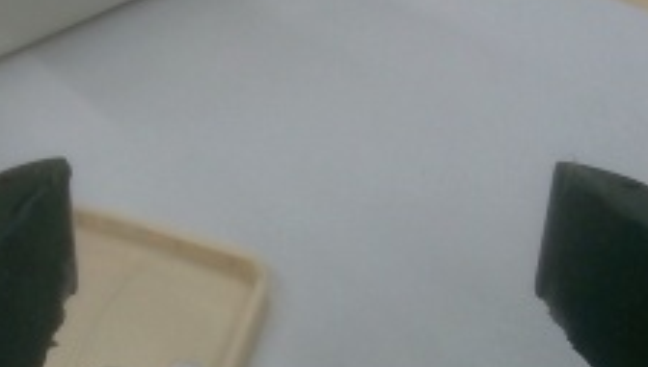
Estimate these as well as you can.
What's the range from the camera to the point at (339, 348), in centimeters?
Roughly 21.4 cm from the viewpoint.
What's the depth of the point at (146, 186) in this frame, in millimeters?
258 mm, roughly.
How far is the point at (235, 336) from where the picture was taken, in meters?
Somewhere near 0.210 m.
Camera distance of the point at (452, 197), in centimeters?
Somewhere near 26.0 cm.
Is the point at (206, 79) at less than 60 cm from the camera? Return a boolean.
True
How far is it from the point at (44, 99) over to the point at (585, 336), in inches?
About 10.7 in apart.
